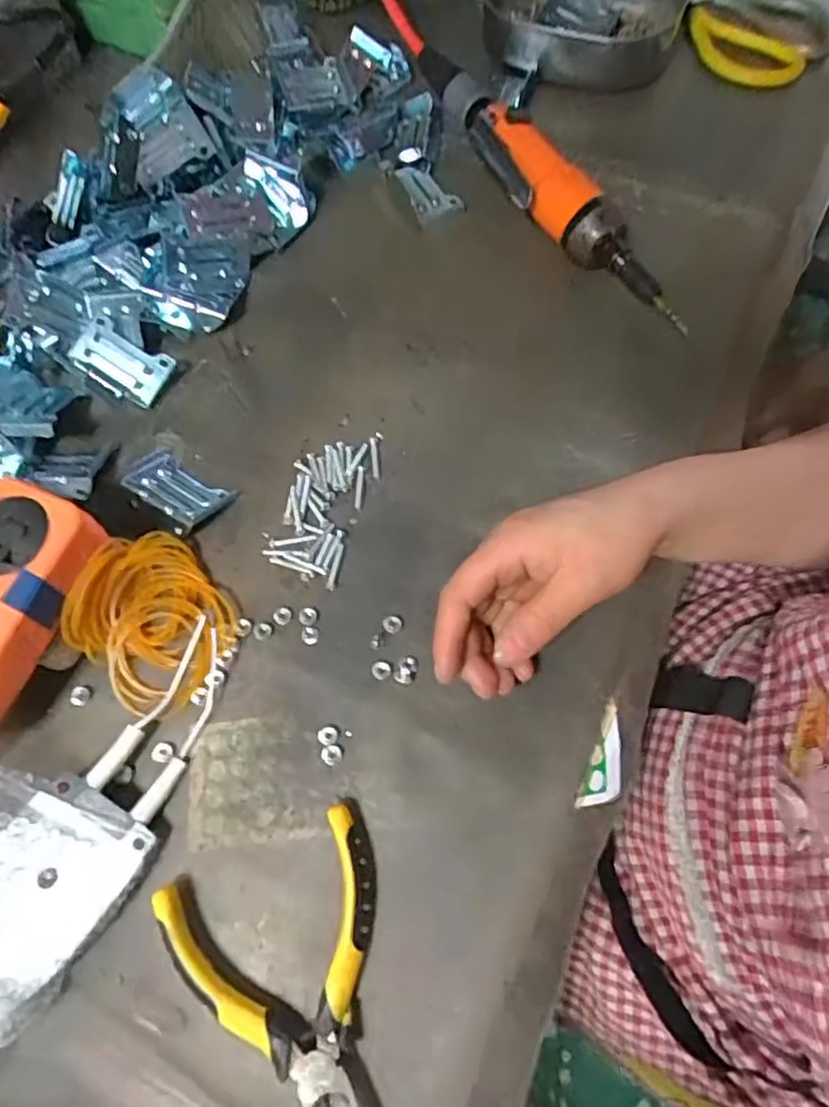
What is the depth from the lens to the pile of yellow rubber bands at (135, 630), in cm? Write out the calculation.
Edges: (91, 555), (204, 680)
Actual size parallel to the image plane ≈ 9.0 cm
Size in pixels = √((204 - 91)² + (680 - 555)²) = 169 px
Focal length ≈ 650 px
Distance = focal length × actual size / size in pixels = 650 × 9.0 / 169 = 34.6 cm
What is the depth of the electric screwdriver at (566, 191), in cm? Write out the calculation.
Edges: (416, 61), (686, 331)
Actual size parallel to the image plane ≈ 27.0 cm
Size in pixels = √((686 - 416)² + (331 - 61)²) = 382 px
Distance = focal length × actual size / size in pixels = 650 × 27.0 / 382 = 45.9 cm
